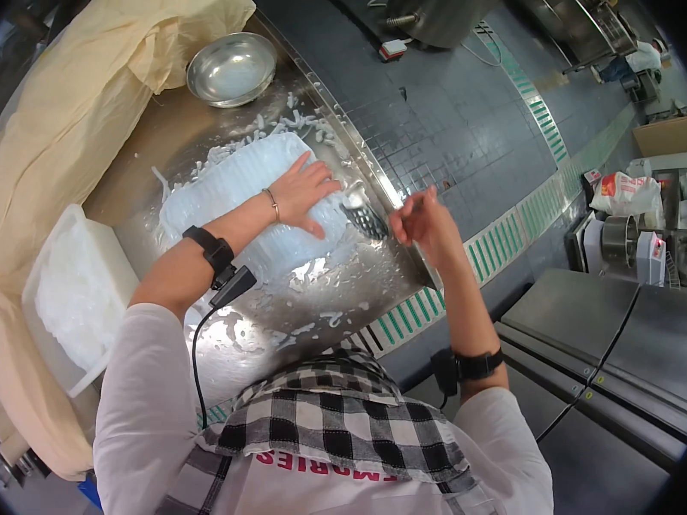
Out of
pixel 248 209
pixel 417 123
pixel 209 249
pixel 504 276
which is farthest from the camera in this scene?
pixel 504 276

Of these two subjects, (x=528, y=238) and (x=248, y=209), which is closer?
(x=248, y=209)

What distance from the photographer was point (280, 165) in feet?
1.43

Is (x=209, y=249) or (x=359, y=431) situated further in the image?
(x=209, y=249)

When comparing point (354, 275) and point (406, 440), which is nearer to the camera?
point (406, 440)

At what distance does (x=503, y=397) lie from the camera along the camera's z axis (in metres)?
0.25

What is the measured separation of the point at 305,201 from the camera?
39.6 centimetres

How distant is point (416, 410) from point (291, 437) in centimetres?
13.5

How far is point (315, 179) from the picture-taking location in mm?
410

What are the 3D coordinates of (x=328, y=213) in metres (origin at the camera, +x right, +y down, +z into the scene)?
(-0.025, -0.072, 0.434)

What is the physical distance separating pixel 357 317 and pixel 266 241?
0.22 metres

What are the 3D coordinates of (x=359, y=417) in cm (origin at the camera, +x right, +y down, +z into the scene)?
(1.7, 15.3, 21.9)

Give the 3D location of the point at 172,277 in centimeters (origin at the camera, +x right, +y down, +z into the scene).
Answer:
(-16.9, 2.0, 22.2)

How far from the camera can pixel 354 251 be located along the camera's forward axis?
1.555 ft

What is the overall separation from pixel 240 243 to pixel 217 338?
0.24 metres

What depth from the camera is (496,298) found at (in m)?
1.27

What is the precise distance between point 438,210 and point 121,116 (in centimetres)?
55.1

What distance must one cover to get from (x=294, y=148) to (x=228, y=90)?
0.595 ft

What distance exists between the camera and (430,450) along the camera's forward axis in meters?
0.18

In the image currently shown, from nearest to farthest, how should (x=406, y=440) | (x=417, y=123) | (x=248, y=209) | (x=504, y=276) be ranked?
(x=406, y=440) < (x=248, y=209) < (x=417, y=123) < (x=504, y=276)

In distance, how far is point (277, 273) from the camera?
454 millimetres

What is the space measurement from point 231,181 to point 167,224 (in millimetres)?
150

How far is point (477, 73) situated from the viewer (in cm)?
131.4
